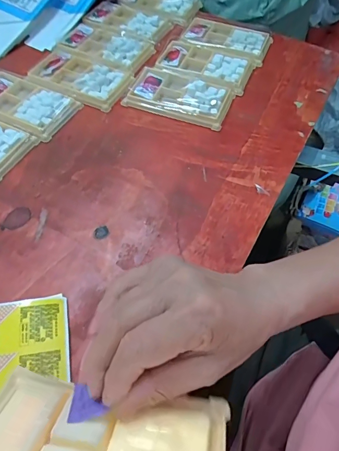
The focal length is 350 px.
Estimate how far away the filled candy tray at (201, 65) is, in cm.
50.0
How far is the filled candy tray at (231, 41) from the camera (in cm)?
54.4
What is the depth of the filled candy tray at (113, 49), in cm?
52.6
